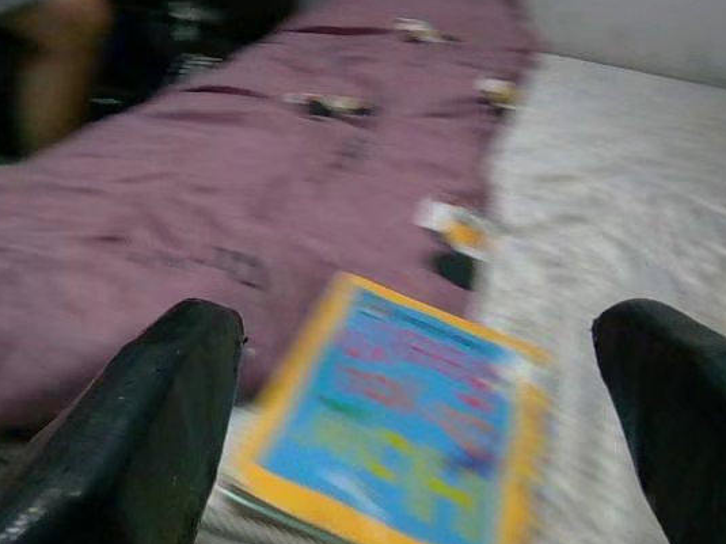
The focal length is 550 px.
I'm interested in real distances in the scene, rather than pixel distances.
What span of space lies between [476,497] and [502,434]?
50 mm

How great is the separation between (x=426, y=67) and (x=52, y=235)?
0.692m

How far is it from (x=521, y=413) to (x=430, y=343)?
0.256 feet

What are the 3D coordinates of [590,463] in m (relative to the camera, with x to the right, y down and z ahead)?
(0.148, 0.124, 0.352)

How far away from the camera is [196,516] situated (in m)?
0.079

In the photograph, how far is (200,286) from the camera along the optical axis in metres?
0.347

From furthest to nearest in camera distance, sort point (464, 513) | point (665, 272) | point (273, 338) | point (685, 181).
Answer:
point (685, 181) > point (665, 272) > point (273, 338) > point (464, 513)

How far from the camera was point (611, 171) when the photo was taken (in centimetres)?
77.4

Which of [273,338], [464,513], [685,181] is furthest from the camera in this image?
[685,181]

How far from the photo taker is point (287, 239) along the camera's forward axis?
42.0 cm

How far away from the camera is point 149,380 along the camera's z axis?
0.217 feet

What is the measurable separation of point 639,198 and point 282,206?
469 millimetres

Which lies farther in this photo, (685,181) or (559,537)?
(685,181)

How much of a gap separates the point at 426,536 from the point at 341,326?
0.152 metres

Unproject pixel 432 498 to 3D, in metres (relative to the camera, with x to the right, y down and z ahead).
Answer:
(0.038, 0.125, 0.303)

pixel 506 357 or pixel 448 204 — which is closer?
pixel 506 357

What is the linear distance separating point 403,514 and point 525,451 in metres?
0.095

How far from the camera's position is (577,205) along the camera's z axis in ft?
2.198

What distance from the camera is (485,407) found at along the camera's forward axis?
360 mm

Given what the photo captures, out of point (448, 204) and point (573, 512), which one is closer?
point (573, 512)

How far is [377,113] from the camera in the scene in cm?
77.2

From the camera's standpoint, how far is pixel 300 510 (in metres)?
0.284

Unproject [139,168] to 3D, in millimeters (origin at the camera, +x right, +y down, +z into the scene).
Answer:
(-221, -102, 559)
